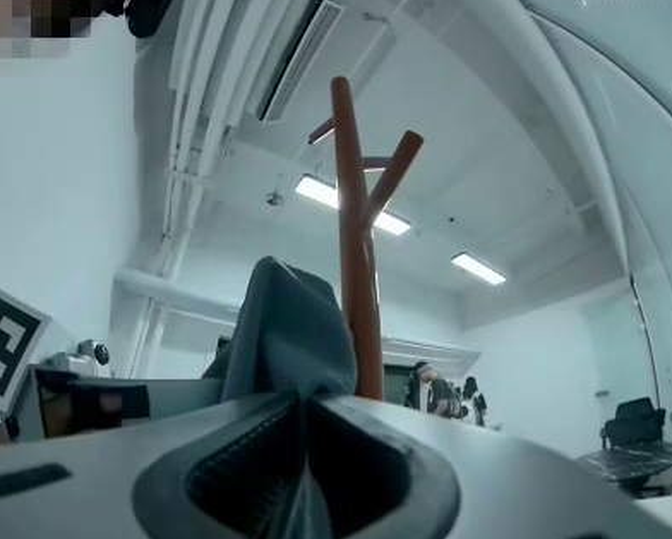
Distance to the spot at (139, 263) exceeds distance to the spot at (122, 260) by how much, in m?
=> Around 0.32 metres, I think.
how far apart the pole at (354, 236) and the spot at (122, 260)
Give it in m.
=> Roughly 2.66 metres in a straight line.
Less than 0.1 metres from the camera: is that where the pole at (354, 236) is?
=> nope
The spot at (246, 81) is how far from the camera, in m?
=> 1.23 metres from the camera.
